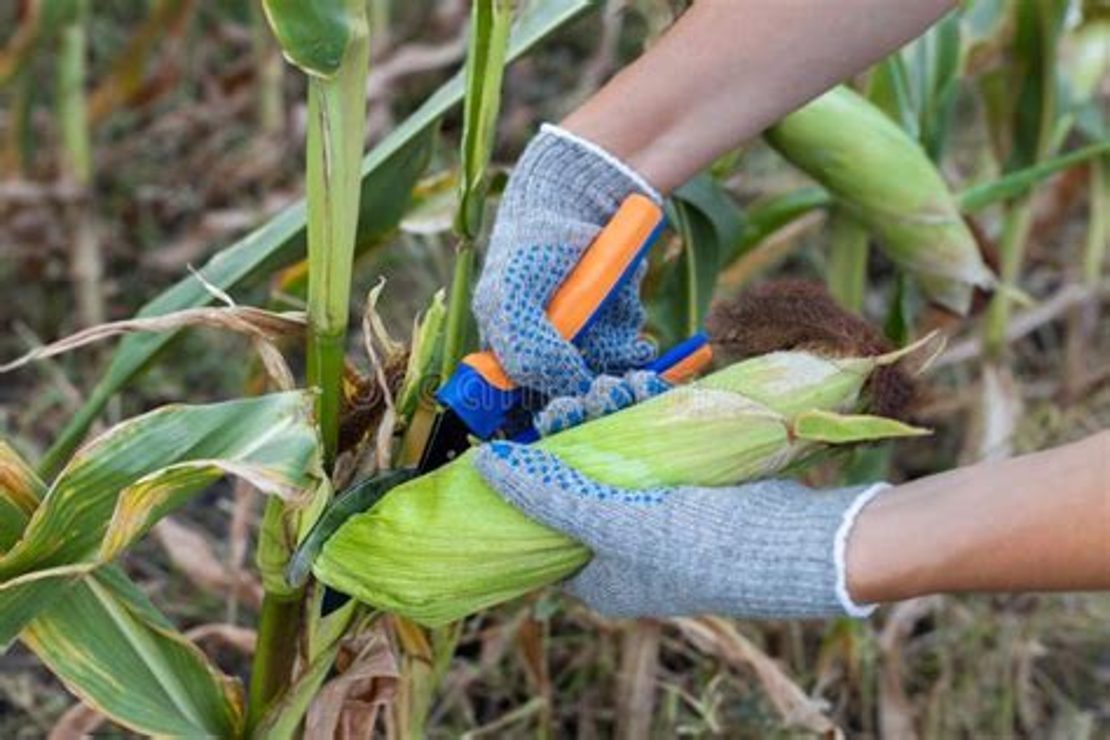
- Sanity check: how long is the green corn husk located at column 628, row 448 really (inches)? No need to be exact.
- roughly 11 in
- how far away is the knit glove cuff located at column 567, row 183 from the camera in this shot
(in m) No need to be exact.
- roughly 1.13 m
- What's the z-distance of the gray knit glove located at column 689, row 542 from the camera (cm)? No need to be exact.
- roughly 101 cm
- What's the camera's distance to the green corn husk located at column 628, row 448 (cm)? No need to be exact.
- roughly 104 cm
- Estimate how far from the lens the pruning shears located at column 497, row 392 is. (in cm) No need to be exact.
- roughly 109 cm
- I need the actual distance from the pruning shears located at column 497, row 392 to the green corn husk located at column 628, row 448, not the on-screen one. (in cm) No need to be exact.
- roughly 8 cm
